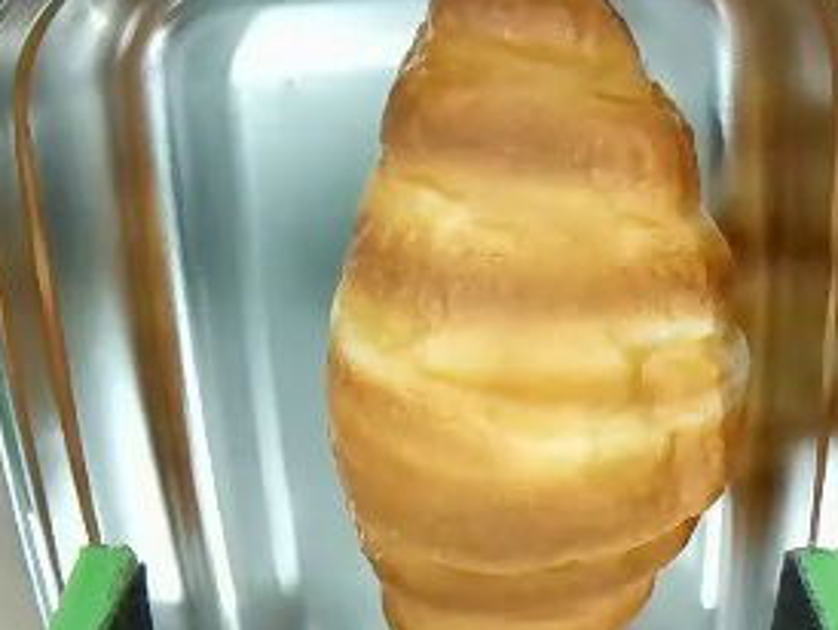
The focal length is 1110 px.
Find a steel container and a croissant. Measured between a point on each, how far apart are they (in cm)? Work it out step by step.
Steel container: pixel (44, 120), depth ≈ 15.8 cm
Croissant: pixel (533, 337), depth ≈ 15.6 cm
Difference across the image ≈ 8.0 cm
Depth difference = 15.8 − 15.6 = 0.2 cm
Distance = √(difference across the image² + depth difference²) = √(8.0² + 0.2²) = 8.0 cm
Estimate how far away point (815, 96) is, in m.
0.158
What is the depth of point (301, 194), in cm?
19.5
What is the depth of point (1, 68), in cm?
14.3
